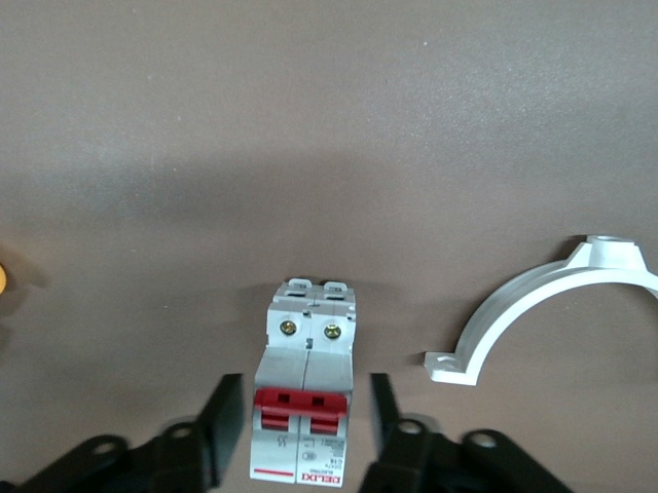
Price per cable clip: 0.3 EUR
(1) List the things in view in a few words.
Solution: Circuit breaker, white curved bracket, yellow-orange item (partly visible), black gripper fingers.
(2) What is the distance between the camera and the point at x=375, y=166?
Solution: 18.4 cm
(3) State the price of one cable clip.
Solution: One cable clip costs 0.3 EUR.
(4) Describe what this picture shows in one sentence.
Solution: A two-pole circuit breaker with a red switch sits between two black gripper fingers on a plain surface, with a white curved plastic part to its right and a bit of something yellow-orange at the left edge.
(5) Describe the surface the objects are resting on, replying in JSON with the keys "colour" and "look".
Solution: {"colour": "greyish brown", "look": "plain, smooth and slightly shiny"}
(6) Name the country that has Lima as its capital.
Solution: Lima is the capital of Peru.
